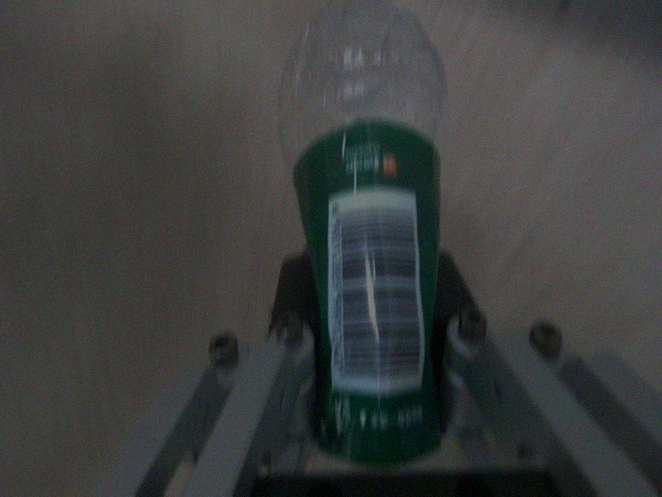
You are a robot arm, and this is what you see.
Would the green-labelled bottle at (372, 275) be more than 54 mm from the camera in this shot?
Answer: yes
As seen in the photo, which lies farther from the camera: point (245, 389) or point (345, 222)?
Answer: point (345, 222)
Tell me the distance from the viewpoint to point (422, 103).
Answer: 105 mm
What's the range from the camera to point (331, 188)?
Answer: 96 mm
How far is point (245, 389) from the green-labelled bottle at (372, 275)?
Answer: 38 mm
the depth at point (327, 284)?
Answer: 92 mm
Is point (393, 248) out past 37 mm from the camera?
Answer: yes
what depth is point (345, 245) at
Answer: 91 mm
